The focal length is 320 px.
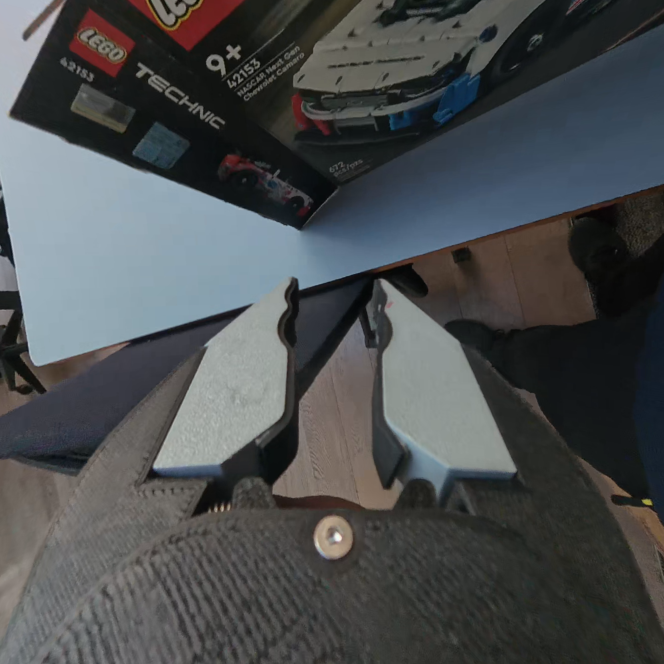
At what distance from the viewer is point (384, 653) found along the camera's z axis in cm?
4.2

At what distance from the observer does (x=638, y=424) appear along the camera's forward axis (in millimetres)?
226

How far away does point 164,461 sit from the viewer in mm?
67

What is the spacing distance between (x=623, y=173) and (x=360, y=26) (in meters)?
0.239

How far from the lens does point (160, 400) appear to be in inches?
3.12

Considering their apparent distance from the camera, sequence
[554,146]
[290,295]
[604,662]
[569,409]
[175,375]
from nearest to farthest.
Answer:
[604,662], [175,375], [290,295], [554,146], [569,409]

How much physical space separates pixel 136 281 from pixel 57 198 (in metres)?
0.251

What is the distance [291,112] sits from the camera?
219 millimetres

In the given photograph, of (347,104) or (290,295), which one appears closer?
(290,295)

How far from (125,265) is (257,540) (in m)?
0.571

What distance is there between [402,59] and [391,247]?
162mm

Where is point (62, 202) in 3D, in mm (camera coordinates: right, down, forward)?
(-471, -230, 558)

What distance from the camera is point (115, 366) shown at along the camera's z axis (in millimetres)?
448

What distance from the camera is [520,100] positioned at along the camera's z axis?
0.899ft

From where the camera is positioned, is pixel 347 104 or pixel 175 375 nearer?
pixel 175 375

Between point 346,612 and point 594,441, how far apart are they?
0.447 m

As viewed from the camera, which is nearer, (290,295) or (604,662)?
(604,662)

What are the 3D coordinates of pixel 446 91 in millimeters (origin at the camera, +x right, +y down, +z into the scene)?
(91, -194, 244)

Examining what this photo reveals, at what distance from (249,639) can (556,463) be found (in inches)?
2.38

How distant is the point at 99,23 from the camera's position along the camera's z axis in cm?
13.1

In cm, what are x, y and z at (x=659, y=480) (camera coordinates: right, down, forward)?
(20.5, 9.2, 20.6)

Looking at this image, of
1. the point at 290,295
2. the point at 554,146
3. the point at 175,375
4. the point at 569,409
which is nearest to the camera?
the point at 175,375

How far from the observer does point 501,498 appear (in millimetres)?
60
